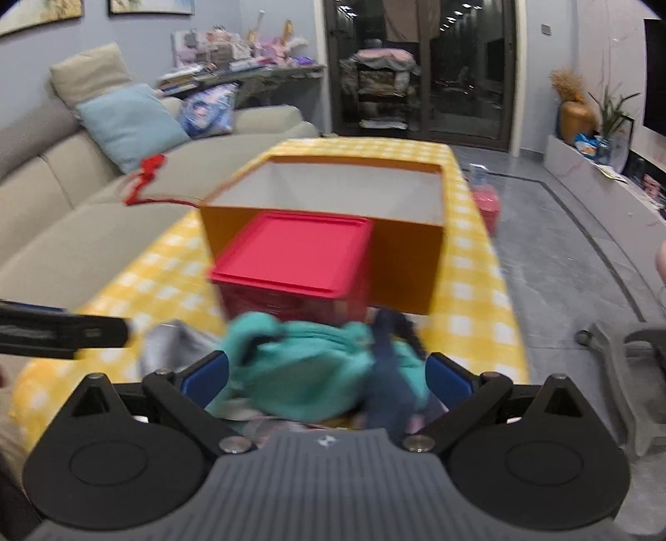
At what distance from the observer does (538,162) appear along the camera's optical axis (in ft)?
7.06

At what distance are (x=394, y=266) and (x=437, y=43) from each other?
2789mm

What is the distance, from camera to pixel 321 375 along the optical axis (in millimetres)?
210

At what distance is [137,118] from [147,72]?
650 millimetres

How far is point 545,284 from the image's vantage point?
3.175 ft

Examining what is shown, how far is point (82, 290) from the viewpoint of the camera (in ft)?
1.44

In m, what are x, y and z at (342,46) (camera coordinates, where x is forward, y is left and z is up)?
(2.183, -0.134, 2.062)

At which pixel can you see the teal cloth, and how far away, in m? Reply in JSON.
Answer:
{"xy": [300, 375], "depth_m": 0.207}

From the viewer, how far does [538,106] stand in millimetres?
1927

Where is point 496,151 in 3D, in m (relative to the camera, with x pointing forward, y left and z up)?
(2.361, -1.536, 1.173)

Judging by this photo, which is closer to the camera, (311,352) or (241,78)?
(311,352)

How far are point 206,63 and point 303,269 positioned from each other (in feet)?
6.77

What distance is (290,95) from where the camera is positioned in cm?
240.0

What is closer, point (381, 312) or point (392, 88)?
point (381, 312)

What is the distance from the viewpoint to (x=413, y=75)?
83.97 inches

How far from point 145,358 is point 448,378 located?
259mm

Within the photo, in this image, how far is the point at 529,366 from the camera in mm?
715

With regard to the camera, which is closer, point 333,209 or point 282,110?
point 333,209
